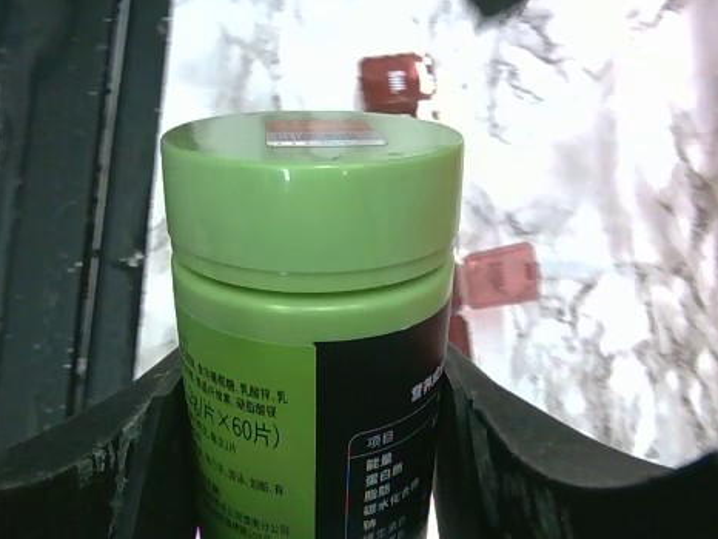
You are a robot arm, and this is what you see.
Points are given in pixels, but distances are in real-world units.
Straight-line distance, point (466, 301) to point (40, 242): 23.9 cm.
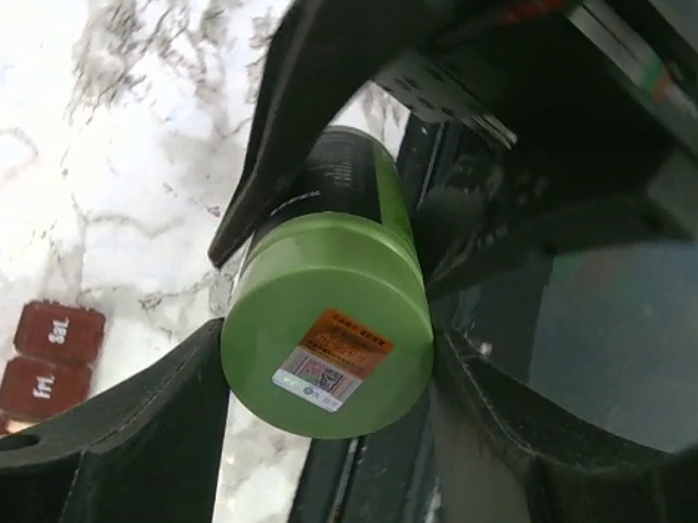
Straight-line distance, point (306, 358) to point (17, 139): 27.7 cm.
